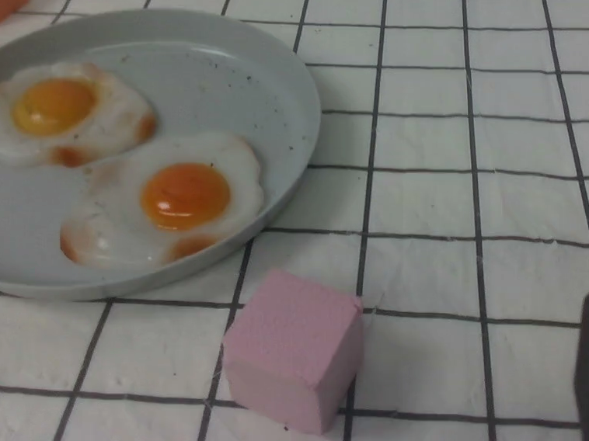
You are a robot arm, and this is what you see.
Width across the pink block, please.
~0.044 meters
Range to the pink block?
~0.221 meters
